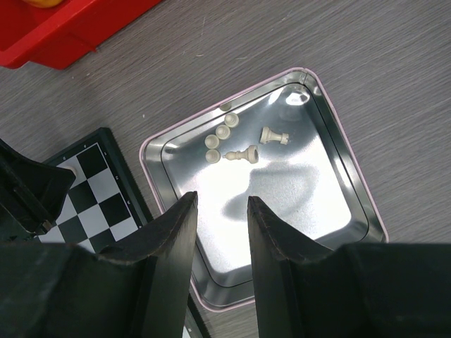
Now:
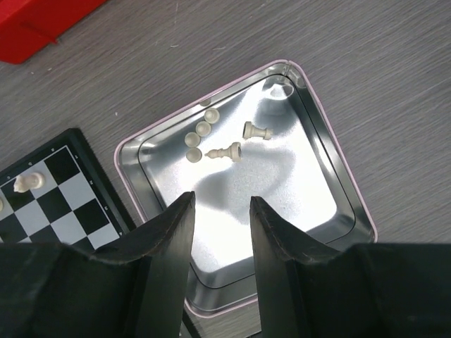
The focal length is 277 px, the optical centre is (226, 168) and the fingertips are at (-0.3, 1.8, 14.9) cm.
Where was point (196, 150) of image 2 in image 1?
[215, 151]
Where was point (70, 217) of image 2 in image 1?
[96, 209]
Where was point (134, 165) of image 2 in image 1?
[157, 163]
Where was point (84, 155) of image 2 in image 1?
[112, 153]
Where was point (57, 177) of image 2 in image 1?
[87, 172]
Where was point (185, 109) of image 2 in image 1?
[206, 112]
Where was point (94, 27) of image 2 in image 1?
[129, 38]
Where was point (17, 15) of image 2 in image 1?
[66, 25]
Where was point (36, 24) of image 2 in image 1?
[81, 34]
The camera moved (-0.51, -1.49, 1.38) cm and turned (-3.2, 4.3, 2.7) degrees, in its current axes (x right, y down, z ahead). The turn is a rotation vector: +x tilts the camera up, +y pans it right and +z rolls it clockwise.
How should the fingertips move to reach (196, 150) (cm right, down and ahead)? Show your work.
Same point in image 1: (215, 151)
Lens distortion: small, but the parallax is too slight for a reliable depth
Estimated depth ≈ 28.9 cm
Right of the camera = (x − centre x) × depth / focal length = (196 − 226) × 28.9 / 277 = -3.1 cm
Down from the camera = (y − centre y) × depth / focal length = (150 − 168) × 28.9 / 277 = -1.9 cm
Offset = (right, down, depth) − fingertips = (-3.1, -1.9, 28.9) − (-0.3, 1.8, 14.9) = (-2.8, -3.7, 14.0) cm
Between the fingers? no
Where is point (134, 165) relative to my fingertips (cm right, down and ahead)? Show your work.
Same point in image 1: (157, 163)
Lens distortion: small
Without the rotation = (157, 163) rotated by (3.2, -4.3, -2.7) degrees = (134, 151)
Parallax in y = 151 − 165 = -14 px
Pixels from centre = 151 − 168 = -17 px
Depth = (focal length × move down − pixels from centre × move ahead) / parallax = (277 × (-1.49) − (-17) × 1.38) / (-14) = (-412.73 − (-23.46)) / (-14) = -389.27 / (-14) = 27.8 cm
Right of the camera = (x − centre x) × depth / focal length = (134 − 226) × 27.8 / 277 = -9.2 cm
Down from the camera = (y − centre y) × depth / focal length = (165 − 168) × 27.8 / 277 = -0.3 cm
Offset = (right, down, depth) − fingertips = (-9.2, -0.3, 27.8) − (-0.3, 1.8, 14.9) = (-8.9, -2.1, 12.9) cm
Between the fingers? no
